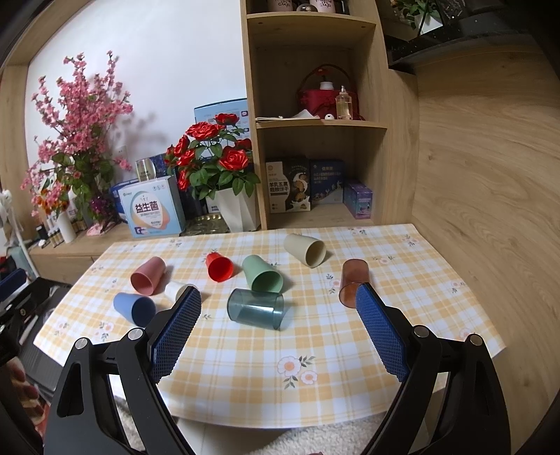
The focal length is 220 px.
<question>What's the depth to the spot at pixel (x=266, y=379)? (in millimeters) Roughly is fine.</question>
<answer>279 millimetres</answer>
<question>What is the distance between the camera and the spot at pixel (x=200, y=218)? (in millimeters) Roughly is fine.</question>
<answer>921 millimetres</answer>
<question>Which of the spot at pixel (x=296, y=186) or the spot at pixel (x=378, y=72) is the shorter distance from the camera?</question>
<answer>the spot at pixel (x=378, y=72)</answer>
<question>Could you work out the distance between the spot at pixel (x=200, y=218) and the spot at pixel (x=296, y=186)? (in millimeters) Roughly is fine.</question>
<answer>441 millimetres</answer>
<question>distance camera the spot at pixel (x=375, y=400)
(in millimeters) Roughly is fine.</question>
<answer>219 millimetres</answer>
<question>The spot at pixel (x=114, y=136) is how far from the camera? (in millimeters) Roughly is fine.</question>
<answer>867 millimetres</answer>
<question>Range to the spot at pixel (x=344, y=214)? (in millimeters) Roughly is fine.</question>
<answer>845 millimetres</answer>
